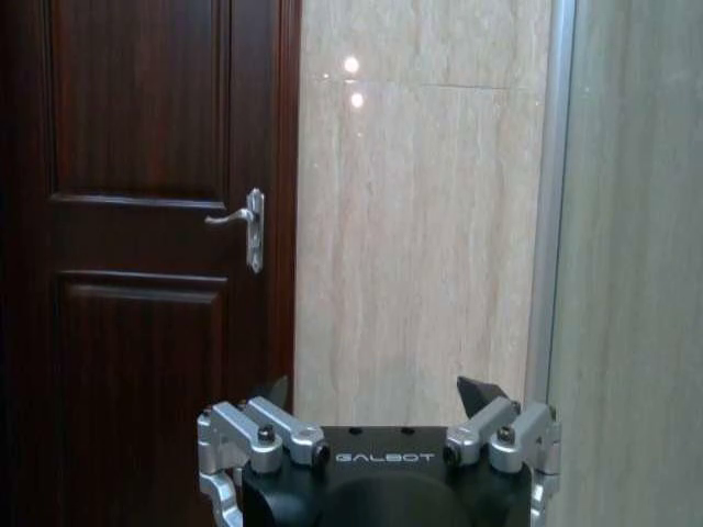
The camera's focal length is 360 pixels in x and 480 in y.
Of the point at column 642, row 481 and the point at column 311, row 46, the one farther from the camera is the point at column 311, row 46.
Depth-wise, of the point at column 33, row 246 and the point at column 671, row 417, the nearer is the point at column 671, row 417.
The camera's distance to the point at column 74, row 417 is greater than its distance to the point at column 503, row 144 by 15.9 centimetres.
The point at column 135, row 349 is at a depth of 89.8 centimetres.
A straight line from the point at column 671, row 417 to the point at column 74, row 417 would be 124.0 centimetres long.
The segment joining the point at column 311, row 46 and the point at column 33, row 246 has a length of 79.2 centimetres.
